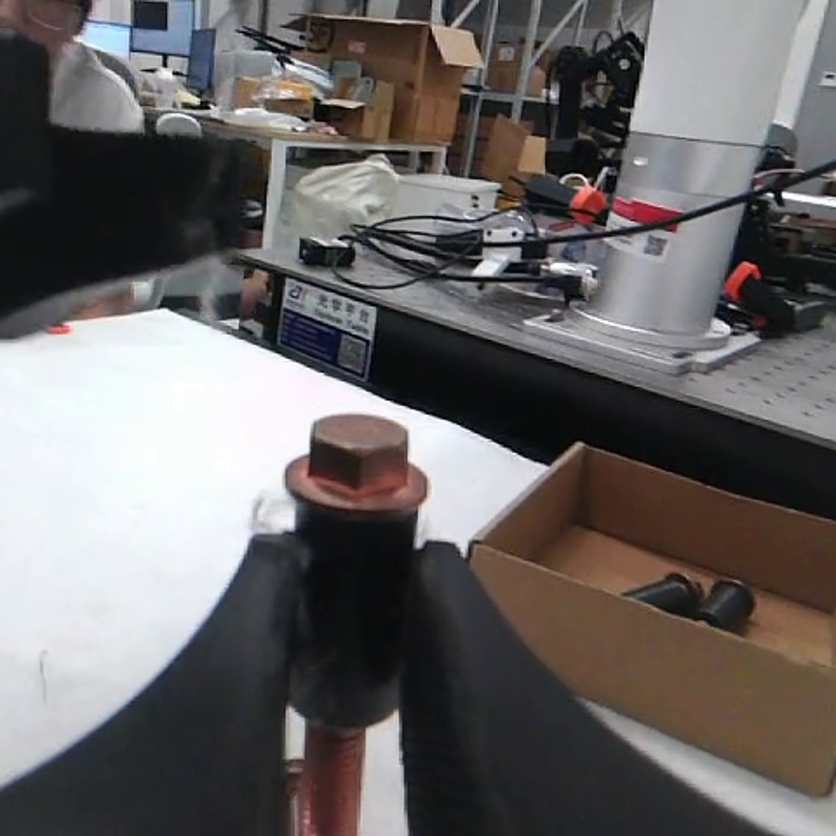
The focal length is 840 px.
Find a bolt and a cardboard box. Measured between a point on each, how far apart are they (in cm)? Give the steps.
Bolt: pixel (356, 451), depth: about 10.6 cm
Cardboard box: pixel (516, 152), depth: about 308.4 cm
Difference across the image: about 105.9 cm
Depth difference = 308.4 - 10.6 = 297.8 cm
Straight-line distance = sqrt(difference across the image^2 + depth difference^2) = sqrt(105.9^2 + 297.8^2) = 316.1 cm
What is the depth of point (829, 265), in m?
0.831
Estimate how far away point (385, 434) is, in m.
0.111
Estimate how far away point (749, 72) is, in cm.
56.2
